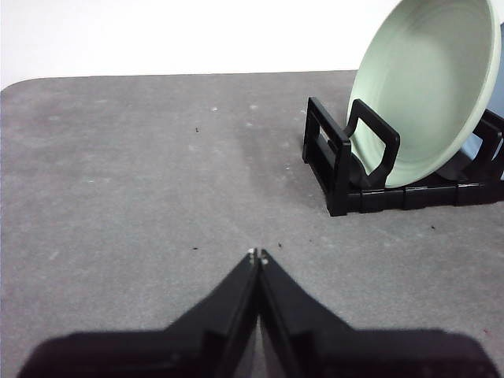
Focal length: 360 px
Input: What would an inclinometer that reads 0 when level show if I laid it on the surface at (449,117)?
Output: 72°
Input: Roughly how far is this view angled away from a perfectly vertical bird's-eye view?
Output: 56°
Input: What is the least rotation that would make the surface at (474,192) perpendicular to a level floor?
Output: 6°
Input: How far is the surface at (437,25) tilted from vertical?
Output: 3°
